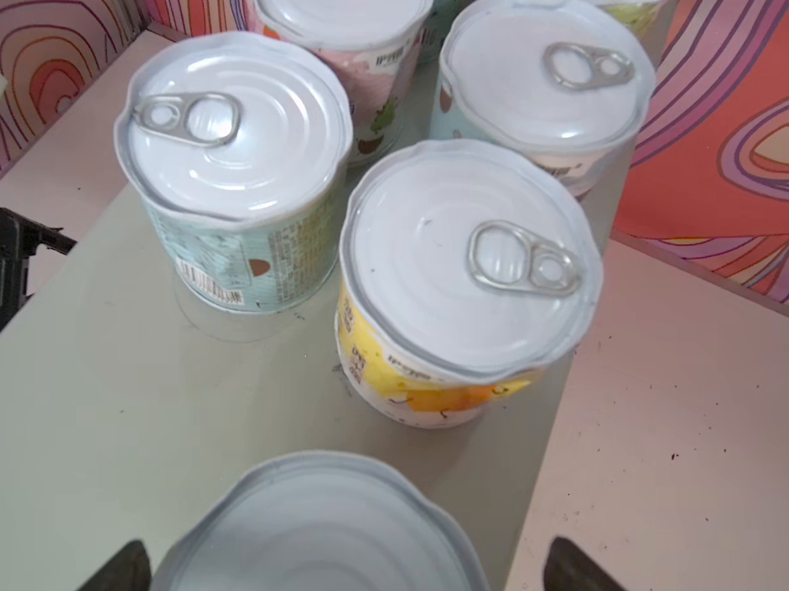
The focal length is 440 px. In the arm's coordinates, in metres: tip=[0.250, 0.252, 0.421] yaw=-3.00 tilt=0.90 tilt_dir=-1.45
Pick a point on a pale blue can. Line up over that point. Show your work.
Pale blue can: pixel (238, 198)
Going straight down, the gripper lands at: (335, 563)
Offset right in the image ≈ -0.030 m
Offset up in the image ≈ 0.092 m
Image right, in the arm's axes = (cos(yaw), sin(yaw)) = (cos(-3.00), sin(-3.00)) = (-0.990, -0.141)
Image up, in the arm's axes = (-sin(yaw), cos(yaw)) = (0.141, -0.990)
Move = offset right * image right + offset up * image up = -0.030 * (-0.990, -0.141) + 0.092 * (0.141, -0.990) = (0.043, -0.087) m
New position = tip + move = (0.250, 0.252) + (0.043, -0.087) = (0.293, 0.165) m
Length of the move = sqrt(0.043^2 + (-0.087)^2) = 0.097 m
Lined up before moving (within 0.02 m)? 0.097 >= 0.02, so no
